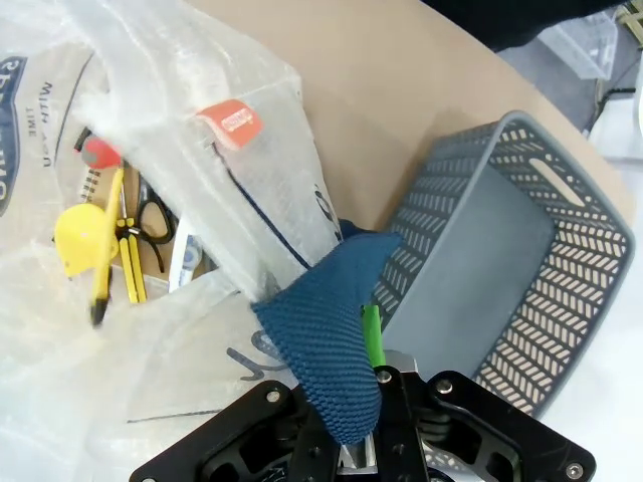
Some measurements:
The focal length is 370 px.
What's the range from the camera to the basket at (492, 252) in metres? Answer in JSON. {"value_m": 0.375}
Could you estimate how far the point at (348, 210) is from the camera in metres? Answer in JSON. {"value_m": 0.358}
Distance from the basket at (492, 252) to the point at (382, 59) in metres? Answer in JSON. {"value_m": 0.238}
Using depth, how far is the point at (348, 210) from the point at (519, 203) in metres? Answer in JSON. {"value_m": 0.199}
Where along the depth axis is the point at (597, 269), counting from the camera in metres? Answer in JSON. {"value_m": 0.302}
Compute the depth of the point at (319, 465) in camera coordinates. In metres, please. Answer in JSON. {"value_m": 0.074}
I need the actual distance from the point at (597, 269) to the point at (486, 238), not the on-screen one. In metres, please. Answer in JSON. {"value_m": 0.131}
